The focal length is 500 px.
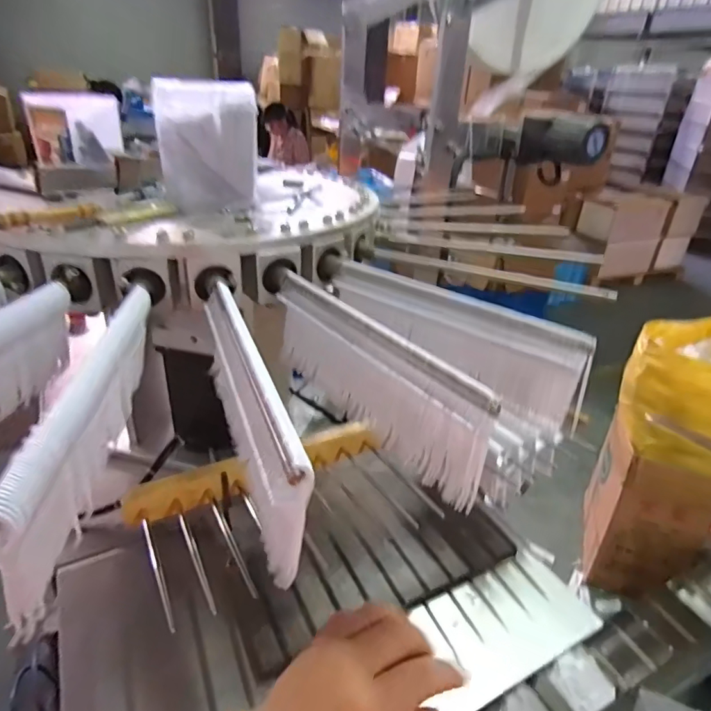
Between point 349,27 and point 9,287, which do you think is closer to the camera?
point 9,287

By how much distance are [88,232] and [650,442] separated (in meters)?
1.495

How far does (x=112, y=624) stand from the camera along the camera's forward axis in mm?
460

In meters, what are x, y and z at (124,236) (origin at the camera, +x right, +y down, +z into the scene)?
(-0.174, -0.090, 0.372)

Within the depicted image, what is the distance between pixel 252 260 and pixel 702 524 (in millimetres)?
1620

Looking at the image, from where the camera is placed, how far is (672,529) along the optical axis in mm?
1515

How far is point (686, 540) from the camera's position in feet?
4.999

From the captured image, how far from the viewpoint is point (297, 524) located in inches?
8.56

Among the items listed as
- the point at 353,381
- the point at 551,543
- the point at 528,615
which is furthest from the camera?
the point at 551,543

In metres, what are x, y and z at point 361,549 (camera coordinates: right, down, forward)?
(0.007, 0.210, 0.540)

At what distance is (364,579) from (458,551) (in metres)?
0.113

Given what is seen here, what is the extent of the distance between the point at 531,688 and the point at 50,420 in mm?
1219

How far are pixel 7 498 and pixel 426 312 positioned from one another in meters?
0.287

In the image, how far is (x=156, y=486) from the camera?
44.2 centimetres

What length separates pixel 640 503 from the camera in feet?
4.873

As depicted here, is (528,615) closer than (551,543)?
Yes

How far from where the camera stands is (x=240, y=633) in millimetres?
464

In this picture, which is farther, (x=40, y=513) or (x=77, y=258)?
(x=77, y=258)

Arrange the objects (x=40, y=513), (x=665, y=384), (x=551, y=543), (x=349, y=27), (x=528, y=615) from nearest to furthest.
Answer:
1. (x=40, y=513)
2. (x=528, y=615)
3. (x=349, y=27)
4. (x=665, y=384)
5. (x=551, y=543)

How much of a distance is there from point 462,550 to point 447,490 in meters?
0.305

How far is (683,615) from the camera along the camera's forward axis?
1205mm

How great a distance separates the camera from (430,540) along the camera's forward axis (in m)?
0.563

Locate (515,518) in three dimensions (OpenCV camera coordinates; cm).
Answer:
(67.6, 68.6, 210.3)
